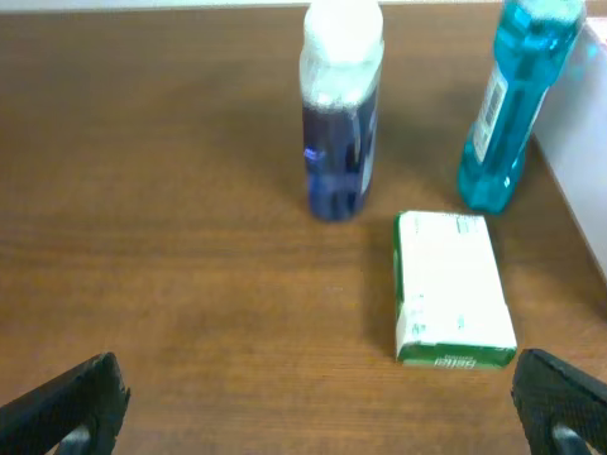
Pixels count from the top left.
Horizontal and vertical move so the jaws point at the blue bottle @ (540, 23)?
Right by 108 mm, up by 75 mm.
